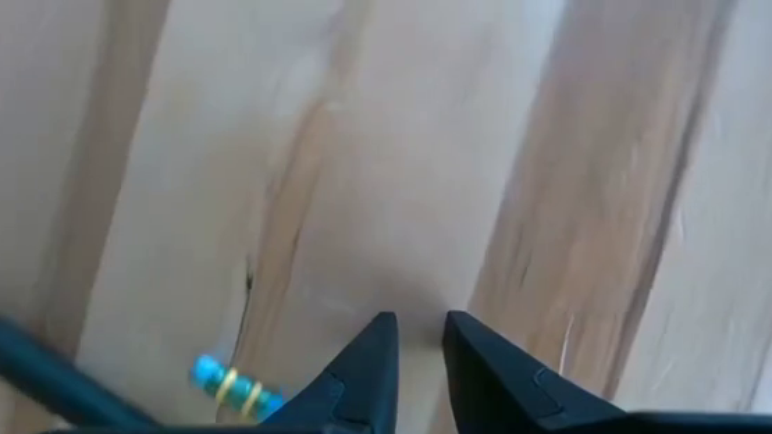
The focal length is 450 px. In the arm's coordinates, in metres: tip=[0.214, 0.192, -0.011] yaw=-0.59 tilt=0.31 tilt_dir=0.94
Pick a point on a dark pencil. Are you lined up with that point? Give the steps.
Dark pencil: at (22, 365)
Spot straight below the gripper: (421, 324)
Offset right in the image ~ -0.095 m
Offset up in the image ~ -0.008 m
Image right, in the arm's axes = (cos(yaw), sin(yaw)) = (cos(-0.59), sin(-0.59)) = (0.831, -0.556)
Image up, in the arm's axes = (-sin(yaw), cos(yaw)) = (0.556, 0.831)
Move = offset right * image right + offset up * image up = -0.095 * (0.831, -0.556) + (-0.008) * (0.556, 0.831) = (-0.083, 0.046) m
Target = tip + move = (0.214, 0.192) + (-0.083, 0.046) = (0.131, 0.238) m
Distance to move = sqrt((-0.083)**2 + 0.046**2) = 0.095 m
Lined up (within 0.02 m)? 0.095 >= 0.02, so no
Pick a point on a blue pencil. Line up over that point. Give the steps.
Blue pencil: at (227, 379)
Spot straight below the gripper: (421, 324)
Offset right in the image ~ -0.048 m
Offset up in the image ~ -0.013 m
Image right, in the arm's axes = (cos(yaw), sin(yaw)) = (cos(-0.59), sin(-0.59)) = (0.831, -0.556)
Image up, in the arm's axes = (-sin(yaw), cos(yaw)) = (0.556, 0.831)
Move = offset right * image right + offset up * image up = -0.048 * (0.831, -0.556) + (-0.013) * (0.556, 0.831) = (-0.047, 0.016) m
Target = tip + move = (0.214, 0.192) + (-0.047, 0.016) = (0.167, 0.208) m
Distance to move = sqrt((-0.047)**2 + 0.016**2) = 0.050 m
Lined up before moving (within 0.02 m)? 0.050 >= 0.02, so no
